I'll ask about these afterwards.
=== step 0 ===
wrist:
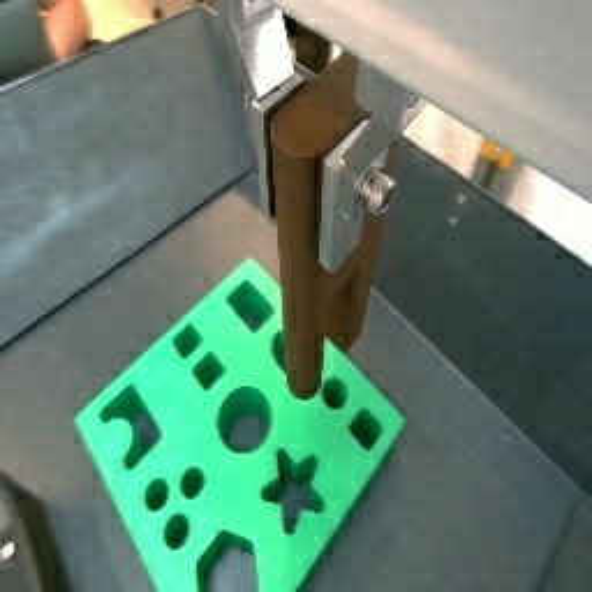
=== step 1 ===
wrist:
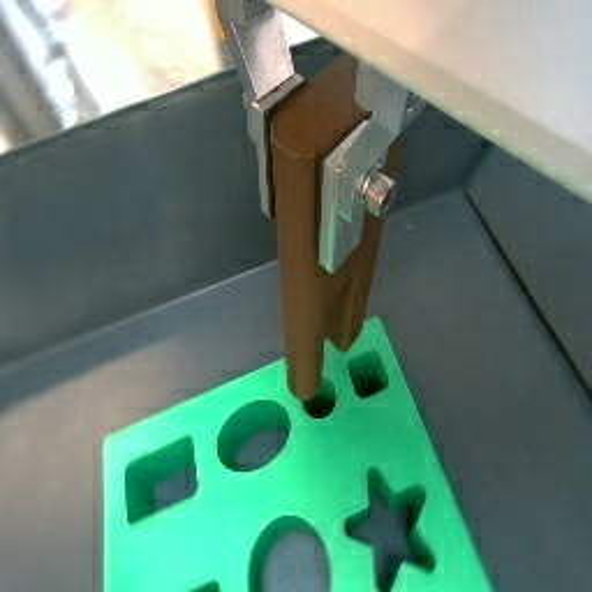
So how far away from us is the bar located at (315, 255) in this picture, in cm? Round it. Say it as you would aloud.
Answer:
fourteen centimetres
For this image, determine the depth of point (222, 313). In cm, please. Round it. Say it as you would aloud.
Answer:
thirty-seven centimetres
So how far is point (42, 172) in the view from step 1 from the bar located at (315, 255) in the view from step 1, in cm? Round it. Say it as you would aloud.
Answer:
twenty-seven centimetres
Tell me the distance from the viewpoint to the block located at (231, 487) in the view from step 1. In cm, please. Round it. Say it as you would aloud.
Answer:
twenty-five centimetres
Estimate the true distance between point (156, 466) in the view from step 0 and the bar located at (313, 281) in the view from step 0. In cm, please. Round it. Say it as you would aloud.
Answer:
twenty-five centimetres
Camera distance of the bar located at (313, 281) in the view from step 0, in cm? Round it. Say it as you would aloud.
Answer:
fifteen centimetres
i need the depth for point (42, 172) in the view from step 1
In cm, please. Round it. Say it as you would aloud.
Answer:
twenty-nine centimetres
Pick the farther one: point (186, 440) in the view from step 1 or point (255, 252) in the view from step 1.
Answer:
point (255, 252) in the view from step 1
